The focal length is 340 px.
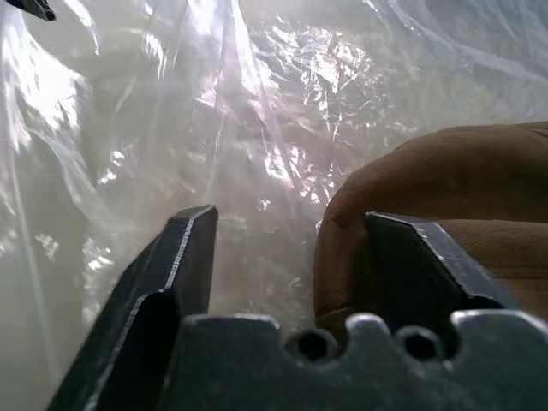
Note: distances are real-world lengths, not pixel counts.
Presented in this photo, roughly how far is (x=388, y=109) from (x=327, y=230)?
0.079 metres

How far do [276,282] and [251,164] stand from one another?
0.045 meters

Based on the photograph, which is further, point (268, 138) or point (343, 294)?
point (268, 138)

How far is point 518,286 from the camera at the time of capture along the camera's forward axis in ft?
0.298

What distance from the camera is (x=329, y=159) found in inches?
5.30

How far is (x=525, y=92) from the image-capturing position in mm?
178

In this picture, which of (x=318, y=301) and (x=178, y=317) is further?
(x=318, y=301)

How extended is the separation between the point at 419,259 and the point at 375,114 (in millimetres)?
94

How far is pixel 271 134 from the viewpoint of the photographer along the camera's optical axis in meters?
0.135

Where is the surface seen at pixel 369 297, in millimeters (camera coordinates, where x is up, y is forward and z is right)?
(-27, 97, 29)

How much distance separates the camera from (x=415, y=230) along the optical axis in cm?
7.6

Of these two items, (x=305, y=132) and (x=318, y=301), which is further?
(x=305, y=132)

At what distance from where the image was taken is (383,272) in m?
0.091

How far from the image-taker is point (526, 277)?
9.1 centimetres

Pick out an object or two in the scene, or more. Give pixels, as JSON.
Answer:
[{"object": "clear plastic bag", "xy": [256, 128]}]

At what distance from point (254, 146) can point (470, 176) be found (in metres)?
0.078

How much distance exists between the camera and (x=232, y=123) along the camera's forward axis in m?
0.134

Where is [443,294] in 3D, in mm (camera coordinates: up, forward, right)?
(-18, 66, 34)
